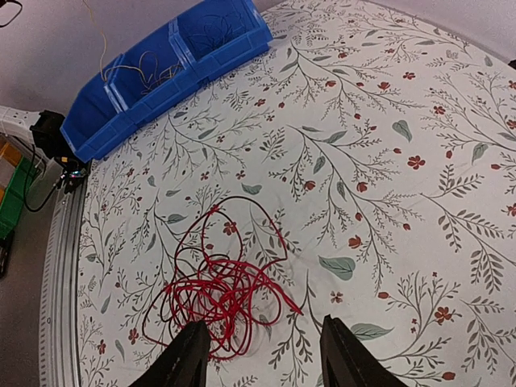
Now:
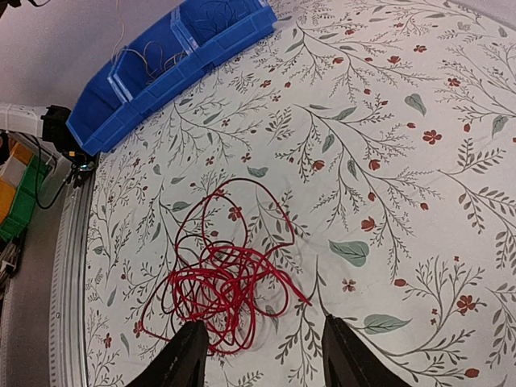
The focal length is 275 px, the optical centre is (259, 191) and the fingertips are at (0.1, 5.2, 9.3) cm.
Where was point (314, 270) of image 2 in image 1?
[304, 283]
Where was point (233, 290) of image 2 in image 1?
[229, 300]
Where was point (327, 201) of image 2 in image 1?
[317, 220]
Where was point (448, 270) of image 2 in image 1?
[427, 284]
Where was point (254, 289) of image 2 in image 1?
[248, 300]
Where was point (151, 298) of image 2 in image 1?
[146, 307]
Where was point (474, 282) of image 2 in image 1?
[450, 295]
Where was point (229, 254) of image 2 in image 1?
[224, 266]
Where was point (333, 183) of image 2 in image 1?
[323, 203]
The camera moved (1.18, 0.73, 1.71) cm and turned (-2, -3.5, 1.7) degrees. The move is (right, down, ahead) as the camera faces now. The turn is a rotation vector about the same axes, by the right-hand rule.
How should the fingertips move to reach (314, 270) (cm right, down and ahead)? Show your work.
In image 1: (304, 283)
Lens distortion: small
Without the rotation = (304, 283) rotated by (2, 3.5, -1.7) degrees = (323, 272)
Shift in x = 323 - 314 = 9 px, too small to triangulate
Depth: about 20.4 cm
Right of the camera: about 4.2 cm
Down from the camera: about 6.1 cm
From the fingertips = (right, down, depth) - fingertips = (4.2, 6.1, 20.4) - (0.1, 5.2, 9.3) = (4.1, 0.9, 11.1) cm
Between the fingers? no
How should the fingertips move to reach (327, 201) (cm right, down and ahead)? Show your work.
In image 1: (317, 220)
Lens distortion: small
Without the rotation = (317, 220) rotated by (2, 3.5, -1.7) degrees = (335, 209)
Shift in x = 335 - 327 = 8 px, too small to triangulate
Depth: about 22.9 cm
Right of the camera: about 5.8 cm
Down from the camera: about 0.9 cm
From the fingertips = (right, down, depth) - fingertips = (5.8, 0.9, 22.9) - (0.1, 5.2, 9.3) = (5.7, -4.3, 13.6) cm
Between the fingers? no
